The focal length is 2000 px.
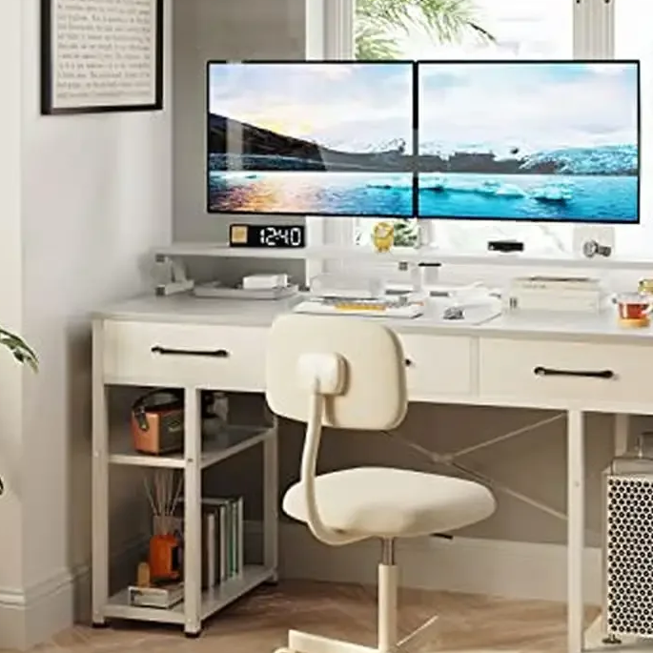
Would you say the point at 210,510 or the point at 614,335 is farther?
the point at 210,510

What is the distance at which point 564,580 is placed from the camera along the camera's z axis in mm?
5349

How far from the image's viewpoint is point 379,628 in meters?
4.52

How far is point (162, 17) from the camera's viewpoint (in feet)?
18.0

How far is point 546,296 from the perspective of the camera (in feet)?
16.1

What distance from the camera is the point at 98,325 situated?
5018 mm

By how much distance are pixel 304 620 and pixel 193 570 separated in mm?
368

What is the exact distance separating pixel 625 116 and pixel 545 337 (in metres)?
0.65

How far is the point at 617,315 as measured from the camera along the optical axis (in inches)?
190

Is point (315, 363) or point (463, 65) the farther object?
point (463, 65)

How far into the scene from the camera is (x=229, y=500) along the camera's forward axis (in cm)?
540

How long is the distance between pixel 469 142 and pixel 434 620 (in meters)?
1.22

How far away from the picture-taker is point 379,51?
555 cm

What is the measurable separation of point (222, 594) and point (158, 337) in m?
0.74

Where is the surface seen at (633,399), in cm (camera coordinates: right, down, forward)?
(70, 17, 453)

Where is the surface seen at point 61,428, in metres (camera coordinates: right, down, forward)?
(-0.67, 0.26, 5.07)

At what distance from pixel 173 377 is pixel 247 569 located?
32.0 inches

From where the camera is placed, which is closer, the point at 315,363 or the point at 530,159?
the point at 315,363

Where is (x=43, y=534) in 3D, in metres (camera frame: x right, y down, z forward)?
(-0.71, 0.52, 5.01)

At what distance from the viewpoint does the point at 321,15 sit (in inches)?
219

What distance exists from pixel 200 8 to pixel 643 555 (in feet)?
6.54
